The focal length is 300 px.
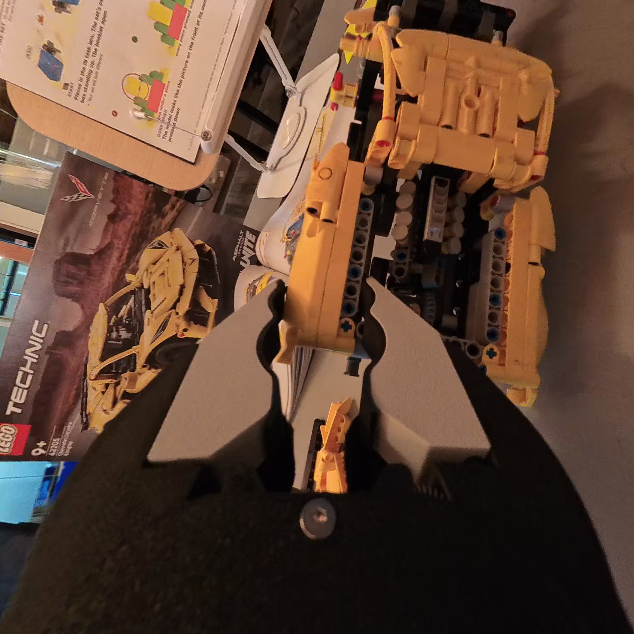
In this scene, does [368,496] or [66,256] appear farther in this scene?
[66,256]

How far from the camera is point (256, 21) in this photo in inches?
14.07

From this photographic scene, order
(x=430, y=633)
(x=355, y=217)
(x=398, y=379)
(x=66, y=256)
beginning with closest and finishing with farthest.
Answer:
(x=430, y=633), (x=398, y=379), (x=355, y=217), (x=66, y=256)

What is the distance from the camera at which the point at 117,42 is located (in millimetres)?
351

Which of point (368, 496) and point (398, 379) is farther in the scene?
point (398, 379)

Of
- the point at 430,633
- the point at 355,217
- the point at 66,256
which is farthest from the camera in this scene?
the point at 66,256

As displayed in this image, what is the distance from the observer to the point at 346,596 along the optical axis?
43mm

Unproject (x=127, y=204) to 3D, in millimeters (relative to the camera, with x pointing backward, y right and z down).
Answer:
(-399, -248, -149)

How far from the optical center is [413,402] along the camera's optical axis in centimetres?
7.4

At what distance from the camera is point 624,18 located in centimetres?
15.3

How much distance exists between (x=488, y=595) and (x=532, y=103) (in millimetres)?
162

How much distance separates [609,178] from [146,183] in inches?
18.53

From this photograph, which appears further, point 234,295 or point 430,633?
point 234,295

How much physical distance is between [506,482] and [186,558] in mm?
57

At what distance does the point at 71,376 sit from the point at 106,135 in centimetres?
30.7

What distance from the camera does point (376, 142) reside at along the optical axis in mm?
116

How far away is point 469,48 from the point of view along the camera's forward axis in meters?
0.120

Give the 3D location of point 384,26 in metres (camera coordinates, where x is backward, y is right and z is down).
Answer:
(-0.128, 0.030, -0.128)

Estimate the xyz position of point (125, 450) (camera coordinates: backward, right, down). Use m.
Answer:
(-0.066, -0.040, 0.028)

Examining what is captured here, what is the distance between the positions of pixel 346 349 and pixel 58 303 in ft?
1.381

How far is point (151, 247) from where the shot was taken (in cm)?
41.9

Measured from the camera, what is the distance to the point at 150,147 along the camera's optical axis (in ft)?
1.253

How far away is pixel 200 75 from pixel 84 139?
0.162 meters
